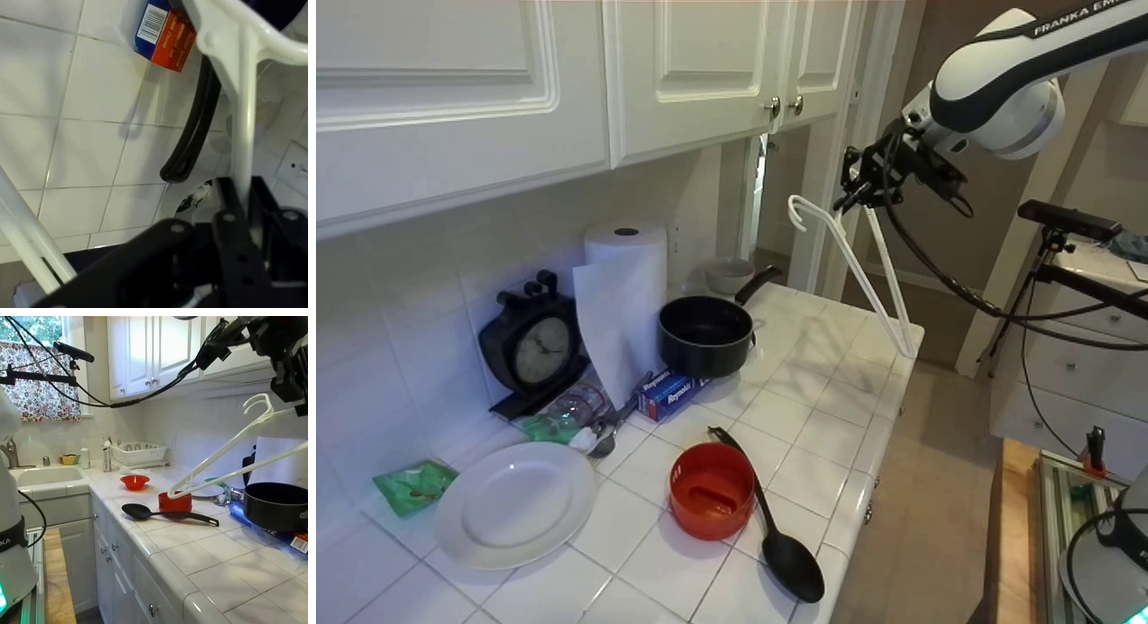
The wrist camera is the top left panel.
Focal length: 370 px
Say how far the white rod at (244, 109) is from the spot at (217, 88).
approximately 25.8 cm

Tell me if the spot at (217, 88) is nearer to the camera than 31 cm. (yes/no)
no

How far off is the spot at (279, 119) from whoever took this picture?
approximately 64.1 cm

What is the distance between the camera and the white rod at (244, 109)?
approximately 15.5 cm

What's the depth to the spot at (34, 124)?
approximately 49.3 cm

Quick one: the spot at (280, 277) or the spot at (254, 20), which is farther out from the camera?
the spot at (254, 20)

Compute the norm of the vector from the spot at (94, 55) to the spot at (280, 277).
approximately 42.0 cm

